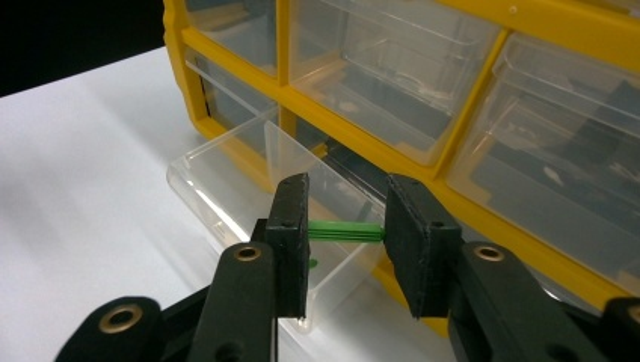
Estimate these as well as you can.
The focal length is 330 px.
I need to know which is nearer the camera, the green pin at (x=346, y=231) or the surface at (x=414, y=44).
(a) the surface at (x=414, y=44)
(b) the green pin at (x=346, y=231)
(b)
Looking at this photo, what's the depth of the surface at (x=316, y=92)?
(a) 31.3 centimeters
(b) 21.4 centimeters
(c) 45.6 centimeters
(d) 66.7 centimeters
(b)
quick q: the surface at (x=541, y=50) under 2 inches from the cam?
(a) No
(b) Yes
(a)
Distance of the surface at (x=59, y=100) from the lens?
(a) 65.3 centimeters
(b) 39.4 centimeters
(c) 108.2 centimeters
(b)
